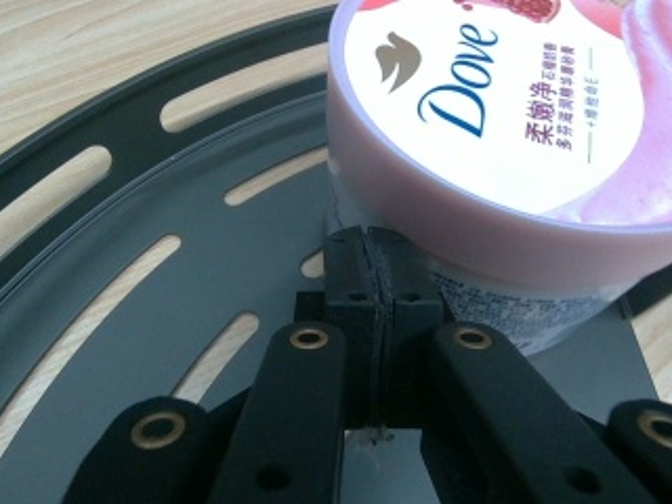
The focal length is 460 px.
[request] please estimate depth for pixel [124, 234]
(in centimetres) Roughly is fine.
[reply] approx. 15 centimetres
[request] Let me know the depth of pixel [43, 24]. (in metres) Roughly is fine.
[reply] approx. 0.21 metres
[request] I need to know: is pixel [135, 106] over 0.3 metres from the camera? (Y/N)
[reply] N
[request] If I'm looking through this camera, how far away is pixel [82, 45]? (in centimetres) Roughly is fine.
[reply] approx. 21 centimetres
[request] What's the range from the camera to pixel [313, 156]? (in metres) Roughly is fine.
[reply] approx. 0.17 metres
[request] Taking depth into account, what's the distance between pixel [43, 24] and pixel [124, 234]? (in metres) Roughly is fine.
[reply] approx. 0.14 metres
